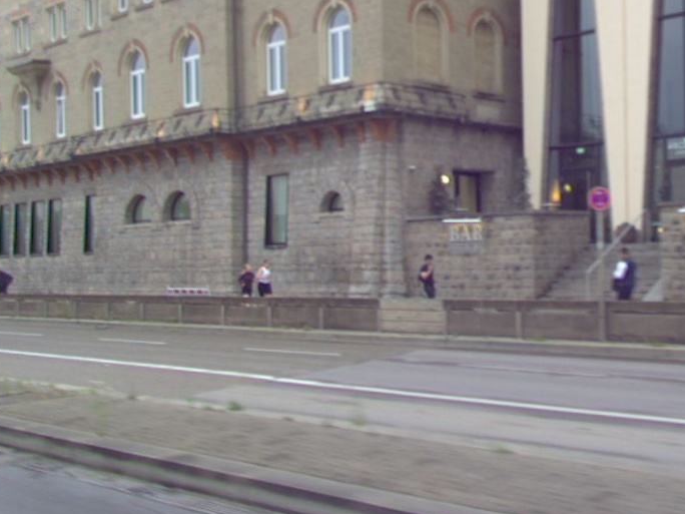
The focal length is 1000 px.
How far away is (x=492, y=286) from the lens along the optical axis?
2669 cm

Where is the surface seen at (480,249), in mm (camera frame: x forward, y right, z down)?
(27055, 3793, -194)

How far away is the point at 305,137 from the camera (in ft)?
105

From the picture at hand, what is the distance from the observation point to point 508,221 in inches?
1033

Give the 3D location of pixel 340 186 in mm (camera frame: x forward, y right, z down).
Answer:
(30437, 23, -2047)

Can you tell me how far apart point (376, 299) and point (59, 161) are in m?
20.7

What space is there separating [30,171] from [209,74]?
13.1 meters

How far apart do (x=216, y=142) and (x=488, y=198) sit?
9158 millimetres

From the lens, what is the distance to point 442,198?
97.0ft

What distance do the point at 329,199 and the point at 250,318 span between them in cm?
539

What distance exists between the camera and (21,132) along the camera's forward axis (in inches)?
1877

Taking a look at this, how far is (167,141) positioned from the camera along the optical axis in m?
36.8

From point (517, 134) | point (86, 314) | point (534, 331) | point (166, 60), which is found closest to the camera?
point (534, 331)

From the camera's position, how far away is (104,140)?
40.4m

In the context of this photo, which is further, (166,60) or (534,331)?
(166,60)

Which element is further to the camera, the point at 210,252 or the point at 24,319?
the point at 24,319

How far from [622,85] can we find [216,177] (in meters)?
13.9

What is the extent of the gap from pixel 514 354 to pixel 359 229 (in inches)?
421

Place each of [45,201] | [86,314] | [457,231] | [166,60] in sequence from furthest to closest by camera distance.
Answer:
[45,201] → [166,60] → [86,314] → [457,231]

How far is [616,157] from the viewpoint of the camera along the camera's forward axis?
28.8m

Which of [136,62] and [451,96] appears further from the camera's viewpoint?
[136,62]

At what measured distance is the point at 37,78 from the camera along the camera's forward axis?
45.1 meters

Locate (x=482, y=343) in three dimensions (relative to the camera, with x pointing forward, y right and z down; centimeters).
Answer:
(2062, 293, 174)
